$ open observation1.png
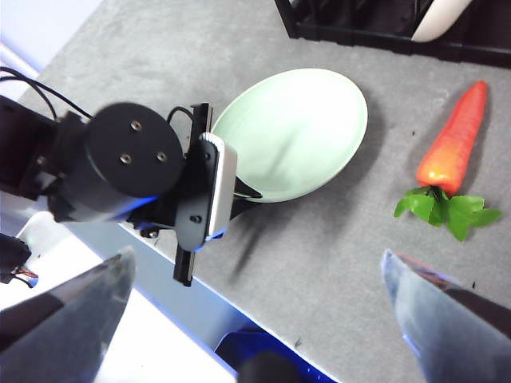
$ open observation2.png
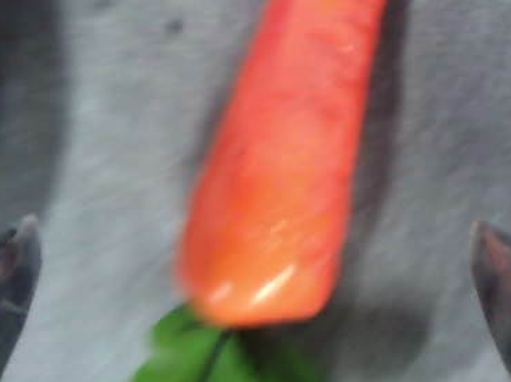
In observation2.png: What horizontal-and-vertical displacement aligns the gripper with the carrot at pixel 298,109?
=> right: 9 millimetres, up: 22 millimetres
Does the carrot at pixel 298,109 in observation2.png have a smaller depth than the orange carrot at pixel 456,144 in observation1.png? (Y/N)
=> Y
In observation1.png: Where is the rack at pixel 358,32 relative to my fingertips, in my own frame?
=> right: 122 millimetres, up: 93 millimetres, forward: 377 millimetres
